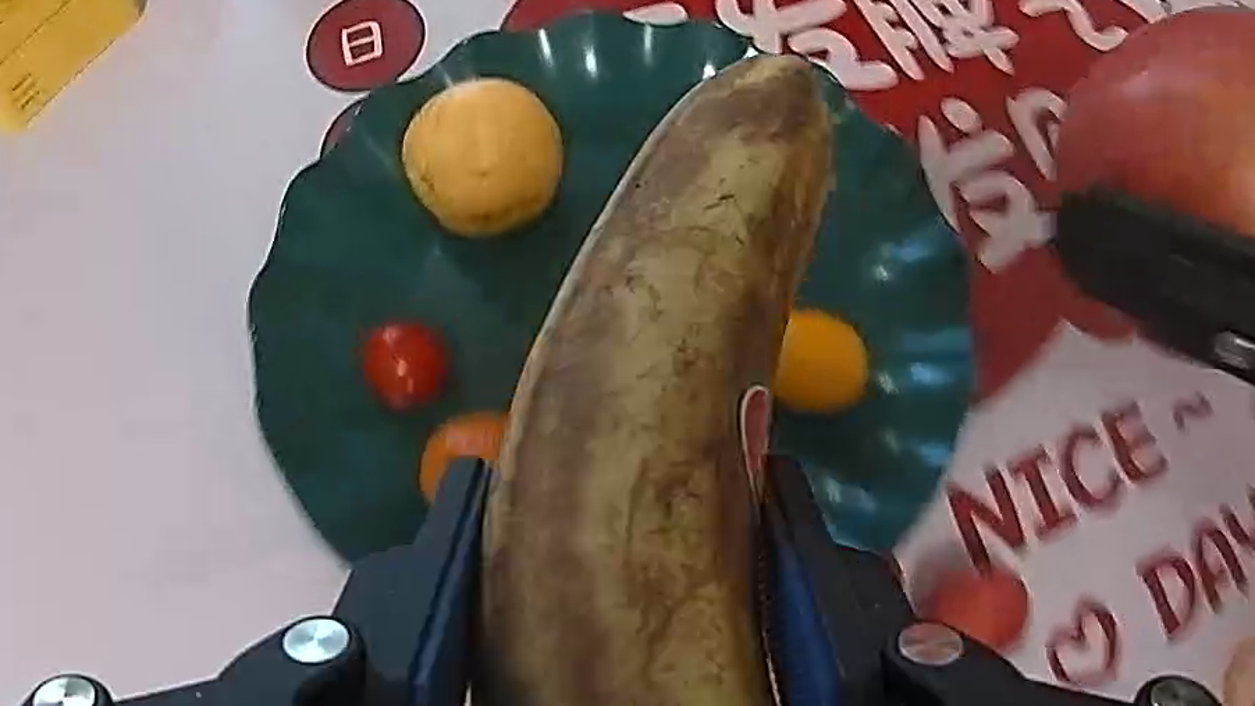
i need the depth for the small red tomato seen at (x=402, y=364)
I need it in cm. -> That's 26.2 cm.
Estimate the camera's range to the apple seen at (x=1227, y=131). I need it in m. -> About 0.100 m.
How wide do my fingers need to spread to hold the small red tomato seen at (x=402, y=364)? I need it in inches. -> About 1.1 in across.
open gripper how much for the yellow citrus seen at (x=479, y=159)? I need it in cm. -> Around 5.4 cm, I'd say.
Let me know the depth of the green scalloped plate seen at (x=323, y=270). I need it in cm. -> Close to 28.8 cm.
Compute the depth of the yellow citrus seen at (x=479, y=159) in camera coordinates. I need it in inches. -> Approximately 10.8 in.
